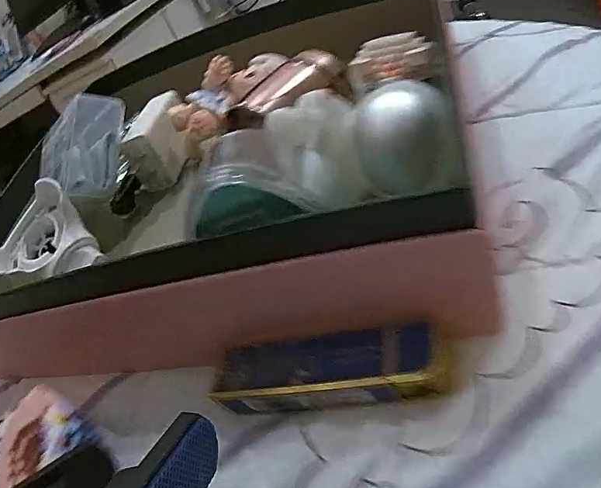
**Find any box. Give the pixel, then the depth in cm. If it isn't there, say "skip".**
(x=236, y=326), 16cm

